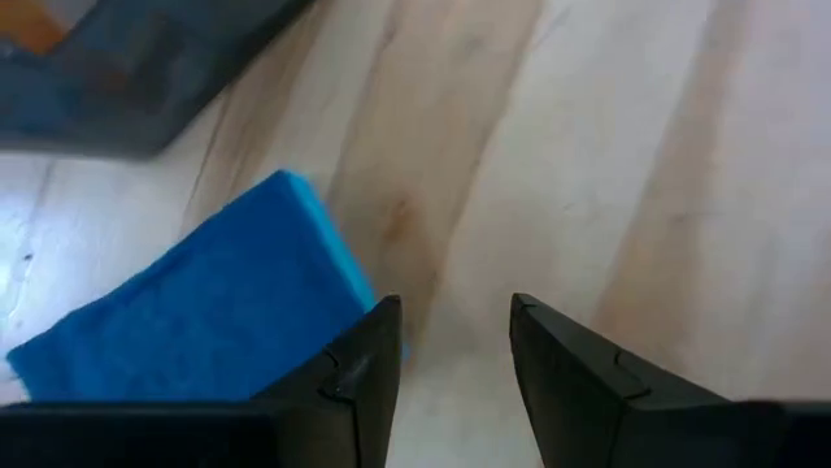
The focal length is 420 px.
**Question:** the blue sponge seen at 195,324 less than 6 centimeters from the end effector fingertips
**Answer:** no

